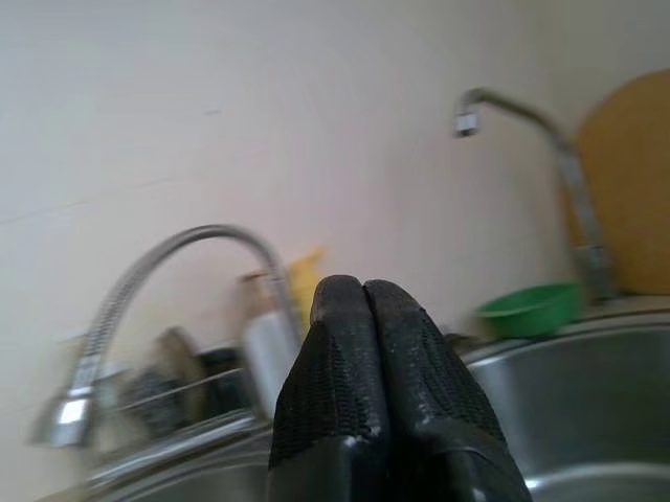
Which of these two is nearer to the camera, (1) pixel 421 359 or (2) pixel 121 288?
(1) pixel 421 359

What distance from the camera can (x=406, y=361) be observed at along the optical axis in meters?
0.065

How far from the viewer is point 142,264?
1.267 ft

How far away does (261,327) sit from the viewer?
51.8 cm

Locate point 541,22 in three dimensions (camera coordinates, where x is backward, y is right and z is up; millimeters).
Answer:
(-803, 383, 430)

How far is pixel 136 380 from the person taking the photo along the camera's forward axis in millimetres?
488

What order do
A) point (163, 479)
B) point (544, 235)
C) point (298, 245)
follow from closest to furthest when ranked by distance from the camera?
point (163, 479) < point (298, 245) < point (544, 235)

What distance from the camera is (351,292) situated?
0.084m

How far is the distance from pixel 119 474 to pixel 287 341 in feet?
0.753

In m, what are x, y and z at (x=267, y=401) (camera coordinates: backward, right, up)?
(-0.516, -0.087, -0.183)

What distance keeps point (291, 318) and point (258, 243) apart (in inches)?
3.61

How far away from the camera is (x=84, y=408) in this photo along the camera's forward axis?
310 millimetres

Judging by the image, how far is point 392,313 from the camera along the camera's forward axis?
75mm

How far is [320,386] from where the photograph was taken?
62mm

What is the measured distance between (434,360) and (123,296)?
0.358 metres

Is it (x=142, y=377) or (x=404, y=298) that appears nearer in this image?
(x=404, y=298)

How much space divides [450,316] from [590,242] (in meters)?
0.222

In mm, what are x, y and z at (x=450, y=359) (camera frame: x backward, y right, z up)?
(-67, 18, -17)

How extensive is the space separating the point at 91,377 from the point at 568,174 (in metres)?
0.643

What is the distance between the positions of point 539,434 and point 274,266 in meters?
0.374

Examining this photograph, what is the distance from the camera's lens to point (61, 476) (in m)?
0.511

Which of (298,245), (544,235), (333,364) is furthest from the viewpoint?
(544,235)

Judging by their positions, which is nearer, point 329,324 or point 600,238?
point 329,324
